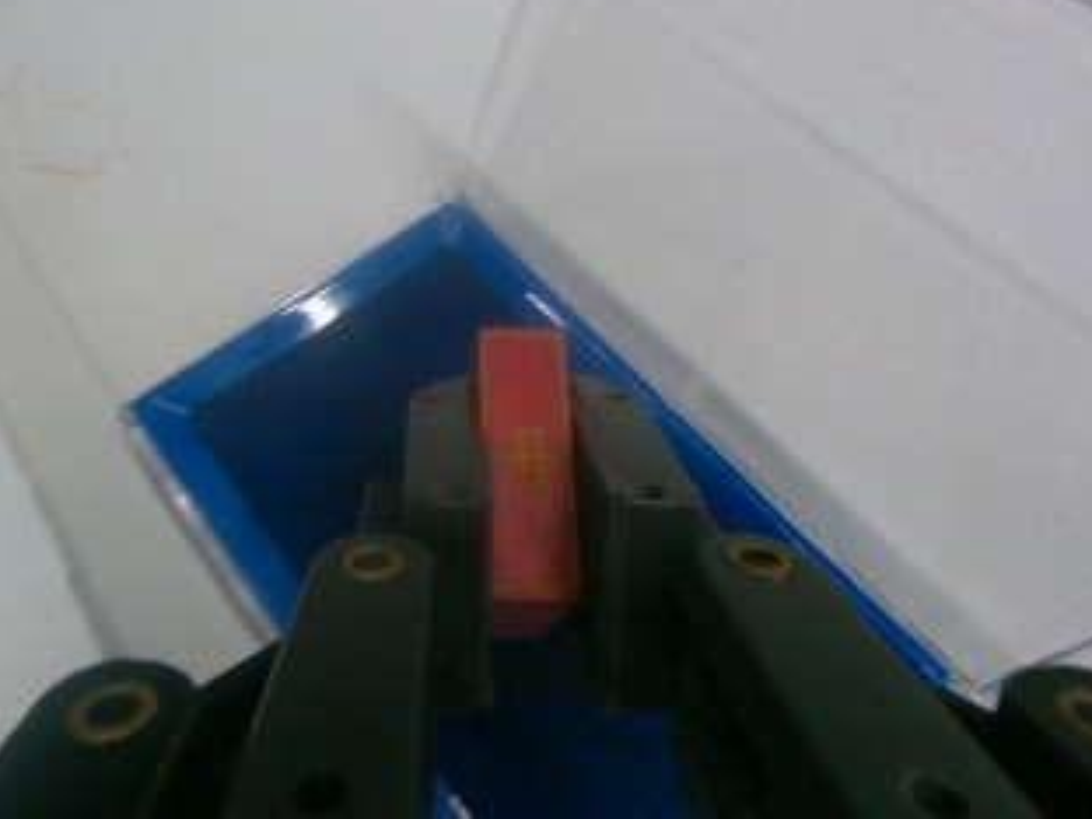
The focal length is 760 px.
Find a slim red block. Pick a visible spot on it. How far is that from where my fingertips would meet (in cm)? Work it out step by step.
Where the fingertips would meet: pixel (510, 442), depth ~ 11.2 cm
Slim red block: pixel (526, 460), depth ~ 9.1 cm
Forward = object depth - fingertip depth = 9.1 - 11.2 = -2.1 cm
Right of the fingertips ~ 0.0 cm
Down from the fingertips ~ 0.1 cm
Total distance = sqrt(forward**2 + right**2 + down**2) = sqrt((-2.1)**2 + 0.0**2 + 0.1**2) = 2.1 cm
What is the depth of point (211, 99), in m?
0.208
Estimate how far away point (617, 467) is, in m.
0.081
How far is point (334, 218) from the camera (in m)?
0.189
